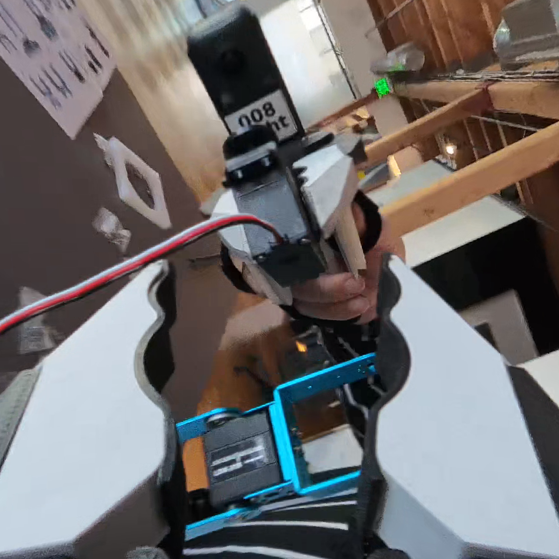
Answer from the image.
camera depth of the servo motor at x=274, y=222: 15.9 centimeters
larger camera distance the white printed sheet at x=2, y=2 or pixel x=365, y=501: The white printed sheet at x=2, y=2
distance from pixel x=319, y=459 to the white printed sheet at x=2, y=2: 334.9 centimeters
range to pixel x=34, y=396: 8.4 centimeters
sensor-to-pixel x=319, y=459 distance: 344.7 centimeters
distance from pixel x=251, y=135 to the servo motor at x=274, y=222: 6.7 centimeters
